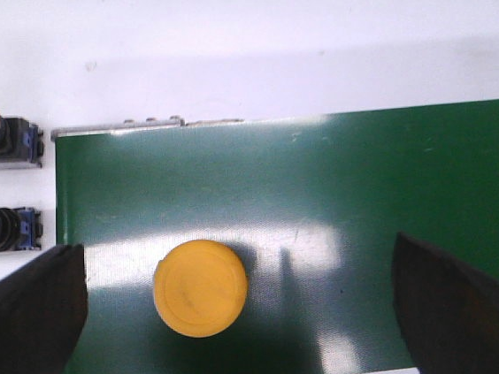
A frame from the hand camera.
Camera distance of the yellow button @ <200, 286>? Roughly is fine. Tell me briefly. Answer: I'd say 18 cm.
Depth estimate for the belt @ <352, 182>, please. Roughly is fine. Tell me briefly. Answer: Depth: 25 cm.
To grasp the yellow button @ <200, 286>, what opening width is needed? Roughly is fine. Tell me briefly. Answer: That'd be about 4 cm.
